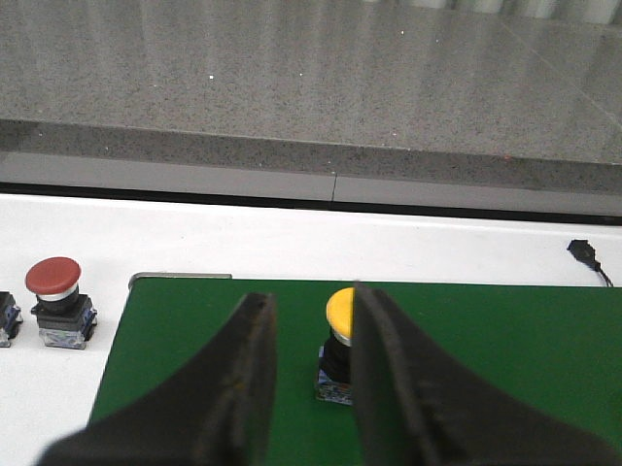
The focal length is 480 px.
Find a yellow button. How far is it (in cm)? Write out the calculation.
Location: (340, 305)
Edges: (340, 289), (340, 335)
Size in pixels = 335 - 289 = 46 px
Physical size ≈ 2.8 cm
Distance from the camera = focal length × physical size / size in pixels = 480 × 2.8 / 46 = 29.2 cm
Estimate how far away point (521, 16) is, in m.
1.06
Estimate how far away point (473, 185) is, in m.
0.57
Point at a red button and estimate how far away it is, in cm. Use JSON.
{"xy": [52, 276], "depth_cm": 36.6}
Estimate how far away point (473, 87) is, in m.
0.69
